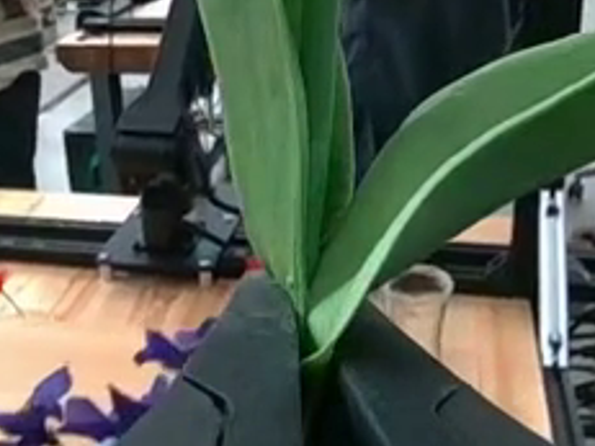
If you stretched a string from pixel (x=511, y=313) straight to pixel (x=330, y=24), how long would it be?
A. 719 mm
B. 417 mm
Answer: A. 719 mm
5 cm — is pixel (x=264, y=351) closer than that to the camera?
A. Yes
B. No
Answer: B. No
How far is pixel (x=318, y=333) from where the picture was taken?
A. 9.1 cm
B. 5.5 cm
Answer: A. 9.1 cm
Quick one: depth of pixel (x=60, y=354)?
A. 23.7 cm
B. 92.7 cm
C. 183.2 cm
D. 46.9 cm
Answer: D. 46.9 cm
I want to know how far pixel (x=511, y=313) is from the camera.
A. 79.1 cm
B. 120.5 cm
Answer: A. 79.1 cm
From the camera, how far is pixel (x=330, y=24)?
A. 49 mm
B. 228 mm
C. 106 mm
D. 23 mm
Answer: C. 106 mm
